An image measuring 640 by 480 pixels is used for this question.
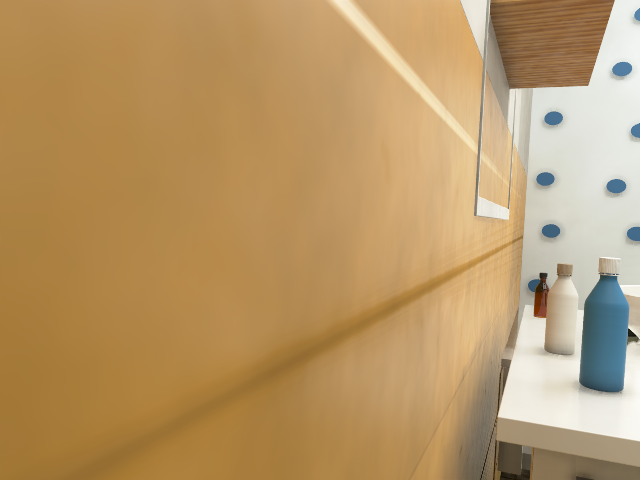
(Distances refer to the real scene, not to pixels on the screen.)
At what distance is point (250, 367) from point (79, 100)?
0.454ft

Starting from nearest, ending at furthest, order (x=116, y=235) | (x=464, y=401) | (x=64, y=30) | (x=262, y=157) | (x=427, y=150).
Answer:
(x=64, y=30) < (x=116, y=235) < (x=262, y=157) < (x=427, y=150) < (x=464, y=401)

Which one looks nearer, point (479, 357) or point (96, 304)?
point (96, 304)

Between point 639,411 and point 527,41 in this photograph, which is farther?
point 527,41

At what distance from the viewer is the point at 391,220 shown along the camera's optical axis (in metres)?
0.45

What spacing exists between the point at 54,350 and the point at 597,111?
7.324 feet

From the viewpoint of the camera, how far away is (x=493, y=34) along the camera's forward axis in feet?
3.56

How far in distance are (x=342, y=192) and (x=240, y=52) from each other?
0.14m

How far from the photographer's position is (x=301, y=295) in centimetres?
29.2

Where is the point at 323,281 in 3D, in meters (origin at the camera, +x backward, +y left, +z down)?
(-0.320, -0.002, 0.024)

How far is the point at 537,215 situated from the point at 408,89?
1.80m

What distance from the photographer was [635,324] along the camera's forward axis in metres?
1.19

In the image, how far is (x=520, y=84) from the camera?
150.9cm

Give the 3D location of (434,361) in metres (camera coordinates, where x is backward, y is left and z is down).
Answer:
(-0.687, -0.141, 0.149)

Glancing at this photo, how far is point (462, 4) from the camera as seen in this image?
2.355 ft

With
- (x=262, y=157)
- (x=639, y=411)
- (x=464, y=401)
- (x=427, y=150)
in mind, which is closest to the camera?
(x=262, y=157)

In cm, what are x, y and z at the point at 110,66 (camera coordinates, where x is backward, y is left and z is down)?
(-15.7, 5.9, -4.9)

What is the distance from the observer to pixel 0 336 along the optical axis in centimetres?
13.0

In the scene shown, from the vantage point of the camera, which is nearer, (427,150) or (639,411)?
(427,150)

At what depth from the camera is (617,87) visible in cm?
200.9

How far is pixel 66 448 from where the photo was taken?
0.15 m

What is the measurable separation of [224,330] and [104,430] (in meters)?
0.07

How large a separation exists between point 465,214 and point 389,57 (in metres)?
0.49
